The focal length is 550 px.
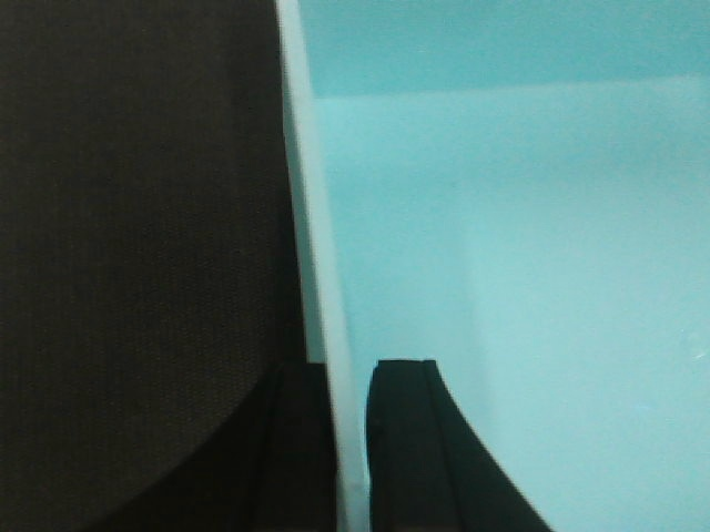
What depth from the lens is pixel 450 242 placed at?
0.21m

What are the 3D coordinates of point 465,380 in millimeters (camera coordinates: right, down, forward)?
(45, 50, 201)

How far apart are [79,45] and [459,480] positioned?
0.24 meters

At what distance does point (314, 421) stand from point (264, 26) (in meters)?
0.21

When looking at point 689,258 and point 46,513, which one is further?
point 689,258

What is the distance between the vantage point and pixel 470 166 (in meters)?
0.22

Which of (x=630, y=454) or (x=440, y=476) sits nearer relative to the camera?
(x=440, y=476)

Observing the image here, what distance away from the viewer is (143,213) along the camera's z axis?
0.731 ft

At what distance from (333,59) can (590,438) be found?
167mm

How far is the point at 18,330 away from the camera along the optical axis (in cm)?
20.6

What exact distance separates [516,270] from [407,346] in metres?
0.05

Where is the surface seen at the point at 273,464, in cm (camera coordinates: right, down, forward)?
(-1.0, 3.1, 7.6)

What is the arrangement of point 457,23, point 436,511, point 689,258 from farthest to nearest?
point 689,258
point 457,23
point 436,511

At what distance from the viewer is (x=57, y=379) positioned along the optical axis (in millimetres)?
204

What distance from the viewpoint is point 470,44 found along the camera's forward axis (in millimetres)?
195

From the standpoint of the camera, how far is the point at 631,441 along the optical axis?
20.3 centimetres

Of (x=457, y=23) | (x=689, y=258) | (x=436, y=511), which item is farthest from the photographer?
(x=689, y=258)

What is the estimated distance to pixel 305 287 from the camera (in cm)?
21.6

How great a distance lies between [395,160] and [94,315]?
13.1 cm

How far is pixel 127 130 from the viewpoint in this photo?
0.23m

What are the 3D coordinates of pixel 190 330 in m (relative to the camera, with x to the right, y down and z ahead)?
(-0.060, 0.035, 0.216)

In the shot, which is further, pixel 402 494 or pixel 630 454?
pixel 630 454

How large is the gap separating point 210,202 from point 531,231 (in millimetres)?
130
